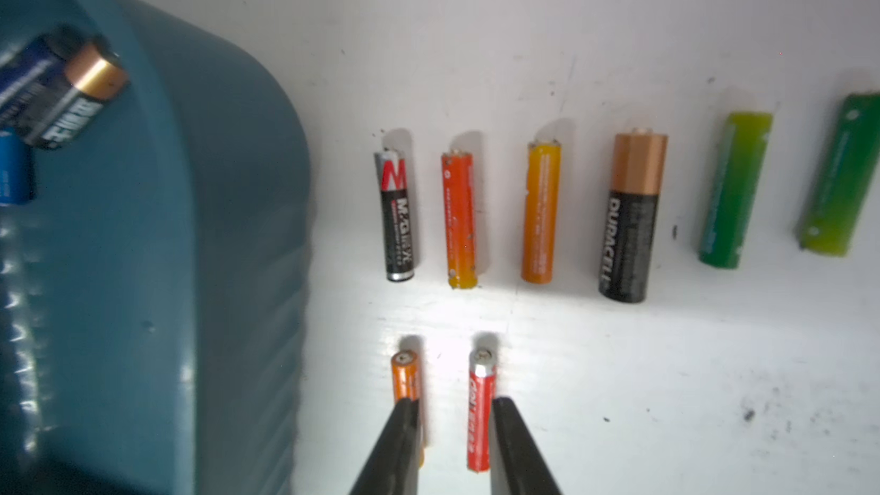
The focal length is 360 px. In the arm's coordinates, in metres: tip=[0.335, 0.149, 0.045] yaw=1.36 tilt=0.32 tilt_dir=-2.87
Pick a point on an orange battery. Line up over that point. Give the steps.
Orange battery: at (407, 377)
Going straight down, the gripper lands at: (462, 340)
Offset right in the picture ≈ -0.018 m
Offset up in the picture ≈ -0.010 m
Picture right, in the arm's axes = (cos(yaw), sin(yaw)) = (cos(1.36), sin(1.36)) = (0.209, 0.978)
Picture up, in the arm's axes = (-sin(yaw), cos(yaw)) = (-0.978, 0.209)
Move = offset right × picture right + offset up × picture up = -0.018 × (0.209, 0.978) + (-0.010) × (-0.978, 0.209) = (0.006, -0.020) m
Goal = tip + move = (0.335, 0.149) + (0.006, -0.020) = (0.341, 0.129) m
Length of the move = √(0.006² + (-0.020)²) = 0.021 m
Lined up before moving (within 0.02 m)? 0.021 ≥ 0.02, so no
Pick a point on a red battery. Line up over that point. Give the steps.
Red battery: at (478, 410)
Going straight down, the gripper lands at: (462, 340)
Offset right in the picture ≈ 0.007 m
Offset up in the picture ≈ -0.020 m
Picture right, in the arm's axes = (cos(yaw), sin(yaw)) = (cos(1.36), sin(1.36)) = (0.209, 0.978)
Picture up, in the arm's axes = (-sin(yaw), cos(yaw)) = (-0.978, 0.209)
Move = offset right × picture right + offset up × picture up = 0.007 × (0.209, 0.978) + (-0.020) × (-0.978, 0.209) = (0.021, 0.003) m
Goal = tip + move = (0.335, 0.149) + (0.021, 0.003) = (0.356, 0.152) m
Length of the move = √(0.021² + 0.003²) = 0.021 m
Lined up before moving (within 0.02 m)? 0.021 ≥ 0.02, so no
